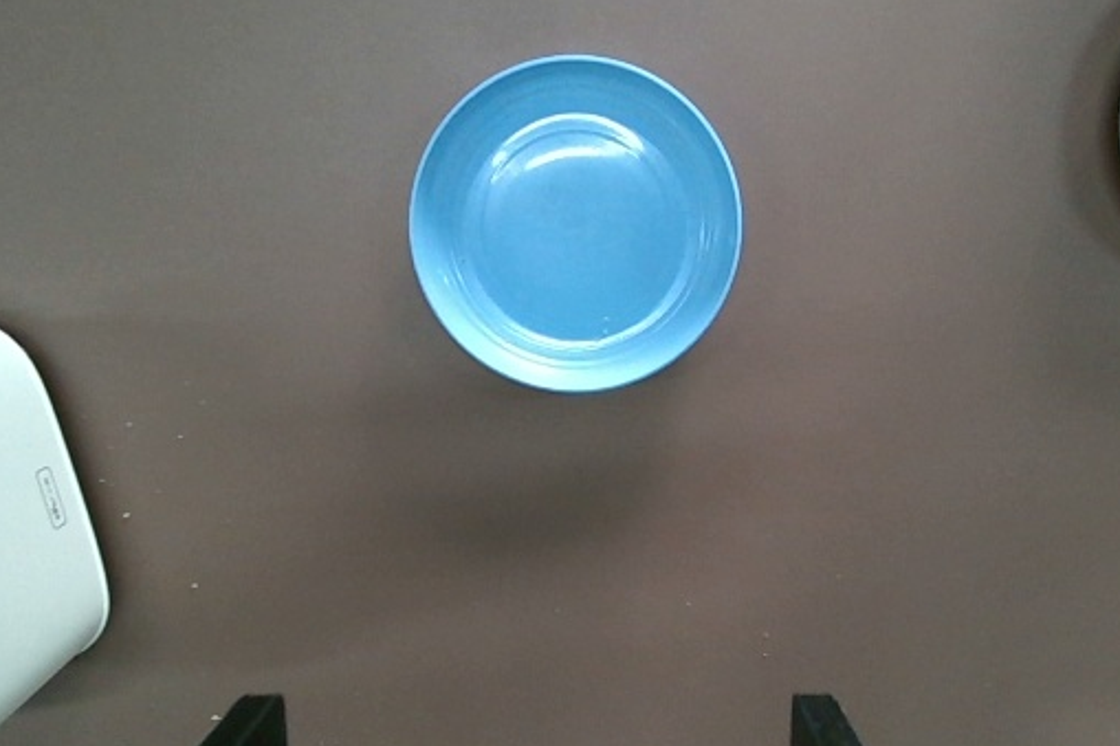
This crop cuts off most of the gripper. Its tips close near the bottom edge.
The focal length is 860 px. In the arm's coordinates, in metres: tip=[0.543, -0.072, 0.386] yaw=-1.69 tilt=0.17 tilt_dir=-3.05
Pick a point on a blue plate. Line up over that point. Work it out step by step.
Blue plate: at (577, 196)
Spot straight below the gripper: (557, 332)
Error right in the image ≈ 0.015 m
Error up in the image ≈ 0.083 m
Image right, in the arm's axes = (cos(yaw), sin(yaw)) = (cos(-1.69), sin(-1.69)) = (-0.119, -0.993)
Image up, in the arm's axes = (-sin(yaw), cos(yaw)) = (0.993, -0.119)
Move = error right × image right + error up × image up = 0.015 × (-0.119, -0.993) + 0.083 × (0.993, -0.119) = (0.081, -0.025) m
Goal = tip + move = (0.543, -0.072) + (0.081, -0.025) = (0.624, -0.097) m
Distance to move = √(0.081² + (-0.025)²) = 0.085 m
Lined up before moving (within 0.02 m)? 0.085 ≥ 0.02, so no
